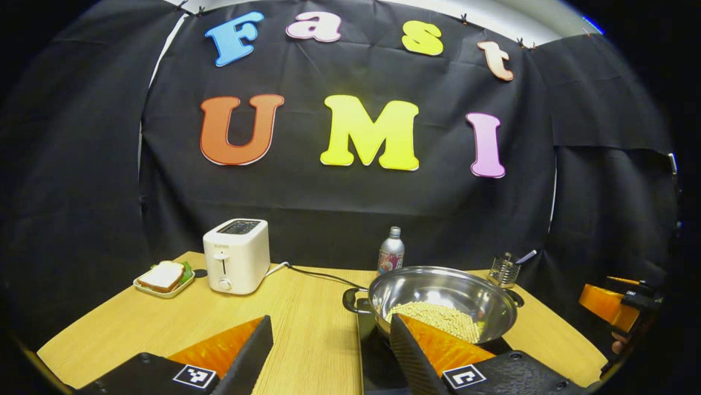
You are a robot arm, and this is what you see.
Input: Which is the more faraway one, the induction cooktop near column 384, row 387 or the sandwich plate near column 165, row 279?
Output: The sandwich plate.
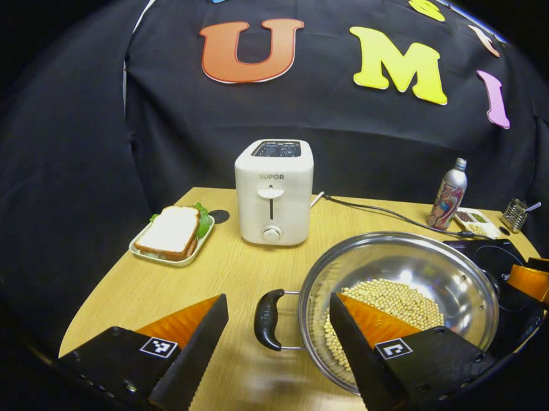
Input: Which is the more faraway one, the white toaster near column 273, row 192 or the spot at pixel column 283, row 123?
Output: The spot at pixel column 283, row 123.
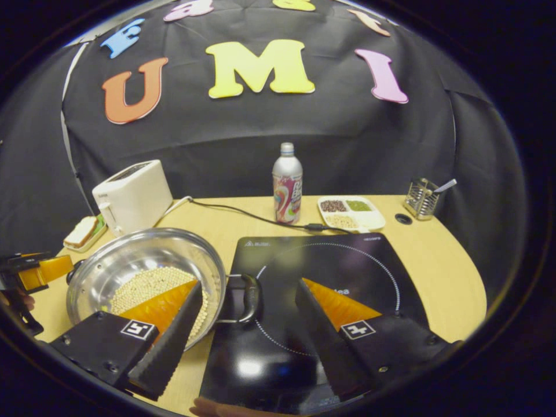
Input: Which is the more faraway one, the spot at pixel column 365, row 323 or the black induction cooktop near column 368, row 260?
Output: The black induction cooktop near column 368, row 260.
